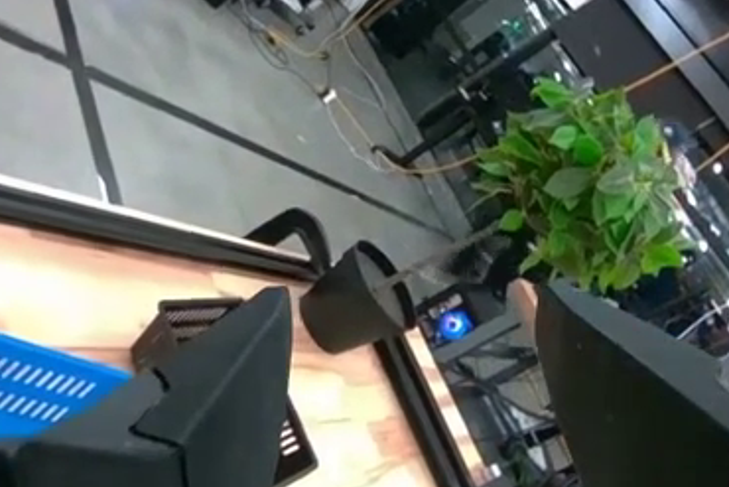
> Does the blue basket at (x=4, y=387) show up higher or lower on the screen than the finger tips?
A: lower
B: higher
A
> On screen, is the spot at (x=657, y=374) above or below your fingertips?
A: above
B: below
B
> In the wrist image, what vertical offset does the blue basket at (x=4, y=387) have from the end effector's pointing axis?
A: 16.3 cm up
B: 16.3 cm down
B
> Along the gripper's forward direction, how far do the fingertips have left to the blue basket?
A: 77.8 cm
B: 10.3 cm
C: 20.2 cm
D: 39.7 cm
C
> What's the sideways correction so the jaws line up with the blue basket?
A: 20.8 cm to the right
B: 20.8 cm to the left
B
